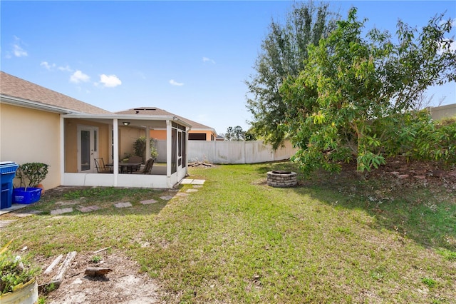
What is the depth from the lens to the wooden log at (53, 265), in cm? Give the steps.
Edge pixels: (62, 254), (44, 274)
Physical size parallel to the image plane: about 39.1 cm
Size in pixels = sqrt((62 - 44)^2 + (274 - 254)^2) = 27 px
Focal length: about 210 px
Depth = focal length * physical size / size in pixels = 210 * 39.1 / 27 = 304.1 cm
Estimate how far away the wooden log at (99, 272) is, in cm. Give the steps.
Edge pixels: (84, 270), (112, 271)
Physical size parallel to the image plane: about 36.6 cm
Size in pixels = sqrt((112 - 84)^2 + (271 - 270)^2) = 28 px
Depth = focal length * physical size / size in pixels = 210 * 36.6 / 28 = 274.5 cm
